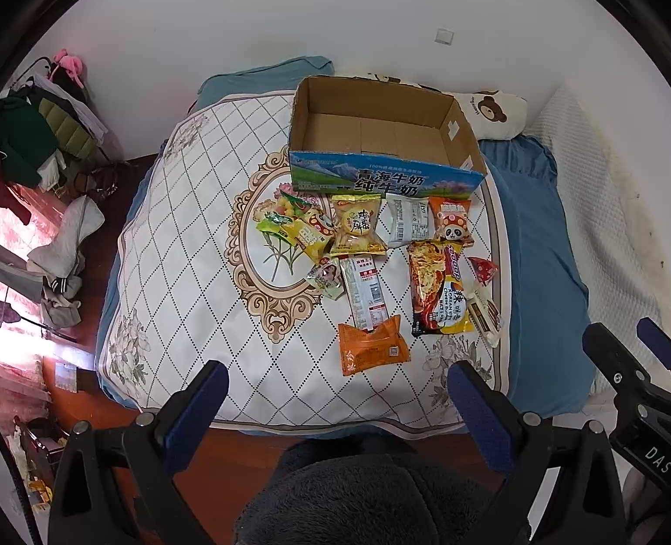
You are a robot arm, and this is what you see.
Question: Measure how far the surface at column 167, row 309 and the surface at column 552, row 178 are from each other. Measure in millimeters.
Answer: approx 1441 millimeters

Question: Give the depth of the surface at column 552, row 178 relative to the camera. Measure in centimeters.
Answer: The depth is 87 centimeters.

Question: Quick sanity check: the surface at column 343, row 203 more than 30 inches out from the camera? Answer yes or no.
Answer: No

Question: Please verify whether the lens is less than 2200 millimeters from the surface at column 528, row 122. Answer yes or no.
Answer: Yes

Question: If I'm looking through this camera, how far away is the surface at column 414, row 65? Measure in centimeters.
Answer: Roughly 91 centimeters.

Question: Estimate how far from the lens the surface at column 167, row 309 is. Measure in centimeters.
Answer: Its depth is about 33 centimeters.

